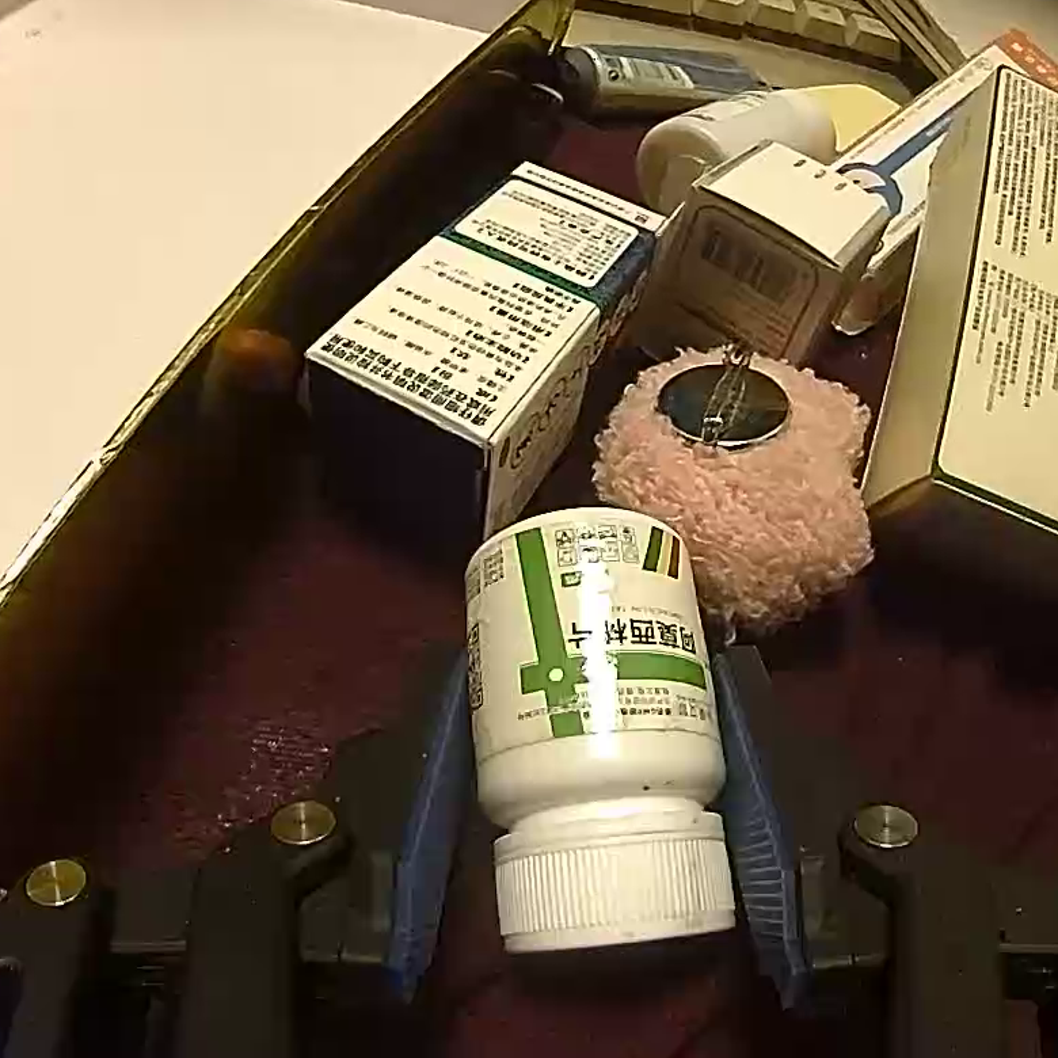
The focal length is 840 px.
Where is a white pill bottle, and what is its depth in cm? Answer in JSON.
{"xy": [593, 687], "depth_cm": 9.4}
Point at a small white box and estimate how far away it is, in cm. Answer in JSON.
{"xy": [762, 239], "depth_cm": 14.4}
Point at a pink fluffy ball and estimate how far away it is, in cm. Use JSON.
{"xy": [735, 483], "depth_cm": 13.4}
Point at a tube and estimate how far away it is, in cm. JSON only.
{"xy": [654, 76], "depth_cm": 25.5}
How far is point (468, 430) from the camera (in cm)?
12.6
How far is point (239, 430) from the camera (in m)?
0.149
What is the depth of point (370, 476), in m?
0.146
